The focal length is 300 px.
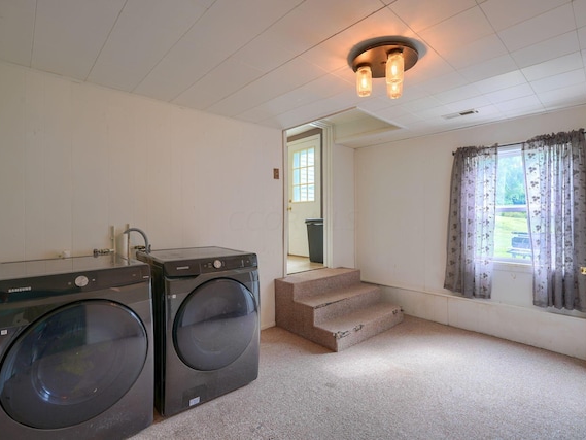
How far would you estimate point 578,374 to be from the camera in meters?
2.41

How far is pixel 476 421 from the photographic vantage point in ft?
6.07

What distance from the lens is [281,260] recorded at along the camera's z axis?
3504mm

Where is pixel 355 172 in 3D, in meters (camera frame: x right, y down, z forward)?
(0.94, -0.71, 4.51)

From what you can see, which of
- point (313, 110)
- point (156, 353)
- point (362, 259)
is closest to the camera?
point (156, 353)

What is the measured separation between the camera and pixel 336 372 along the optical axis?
2442mm

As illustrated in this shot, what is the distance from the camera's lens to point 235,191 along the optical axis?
3115 millimetres

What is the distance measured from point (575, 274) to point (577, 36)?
2072 millimetres

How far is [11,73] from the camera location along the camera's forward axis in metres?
1.96

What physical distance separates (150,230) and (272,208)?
1.32m

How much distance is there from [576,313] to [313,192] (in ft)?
11.6

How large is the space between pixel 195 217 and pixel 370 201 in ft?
8.37

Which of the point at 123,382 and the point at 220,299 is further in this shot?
the point at 220,299

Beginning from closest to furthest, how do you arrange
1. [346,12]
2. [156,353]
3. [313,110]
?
[346,12]
[156,353]
[313,110]

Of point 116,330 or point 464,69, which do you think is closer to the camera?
point 116,330

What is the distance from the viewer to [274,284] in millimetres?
3440

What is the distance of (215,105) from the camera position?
271 centimetres

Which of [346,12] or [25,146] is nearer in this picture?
[346,12]

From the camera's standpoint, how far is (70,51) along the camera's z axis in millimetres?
1793

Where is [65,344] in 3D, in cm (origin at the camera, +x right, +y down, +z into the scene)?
(-111, 61, 147)

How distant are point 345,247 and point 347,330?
162cm

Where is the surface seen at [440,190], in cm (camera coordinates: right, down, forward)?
(179, -36, 366)

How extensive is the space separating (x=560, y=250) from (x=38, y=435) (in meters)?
3.98
